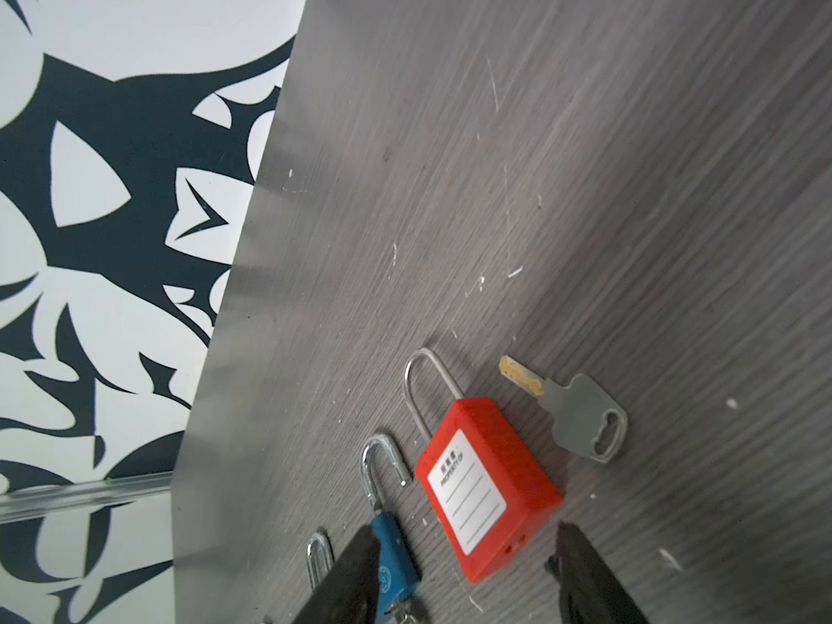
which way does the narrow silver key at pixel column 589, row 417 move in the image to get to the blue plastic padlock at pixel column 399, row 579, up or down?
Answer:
down
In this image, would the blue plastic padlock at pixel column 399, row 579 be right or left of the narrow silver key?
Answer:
left
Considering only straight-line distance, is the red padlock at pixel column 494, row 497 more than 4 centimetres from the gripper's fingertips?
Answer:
no
